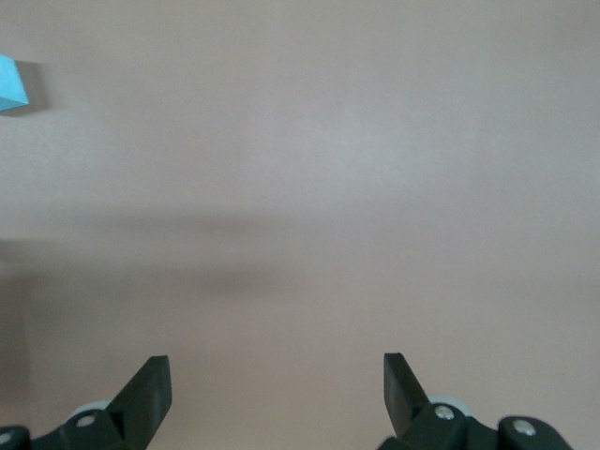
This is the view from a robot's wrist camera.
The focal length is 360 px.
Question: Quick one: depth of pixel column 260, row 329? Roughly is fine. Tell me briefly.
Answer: From the viewpoint of this photo, pixel column 260, row 329 is 22 inches away.

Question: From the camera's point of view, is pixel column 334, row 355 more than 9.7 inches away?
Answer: yes

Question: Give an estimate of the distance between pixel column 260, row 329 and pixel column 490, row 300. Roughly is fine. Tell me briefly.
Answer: Pixel column 490, row 300 lies at a distance from pixel column 260, row 329 of about 14 inches.

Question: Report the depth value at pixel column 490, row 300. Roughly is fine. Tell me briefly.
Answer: The depth of pixel column 490, row 300 is 22 inches.

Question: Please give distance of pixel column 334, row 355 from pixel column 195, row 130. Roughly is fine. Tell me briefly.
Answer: Going straight from pixel column 334, row 355 to pixel column 195, row 130 covers 16 inches.

